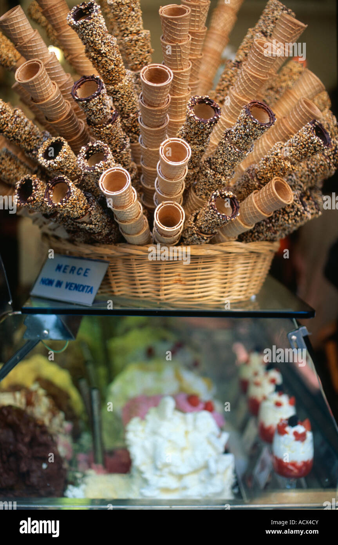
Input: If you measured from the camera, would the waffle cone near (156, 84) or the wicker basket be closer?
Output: Pretty sure it's the waffle cone.
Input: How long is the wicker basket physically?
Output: My estimate is 37.8 cm.
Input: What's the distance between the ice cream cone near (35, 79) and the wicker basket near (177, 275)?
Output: About 37.5 cm, straight-line.
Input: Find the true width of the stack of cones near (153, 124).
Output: Probably around 4.3 cm.
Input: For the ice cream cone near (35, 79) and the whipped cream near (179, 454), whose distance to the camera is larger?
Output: Farther: the whipped cream
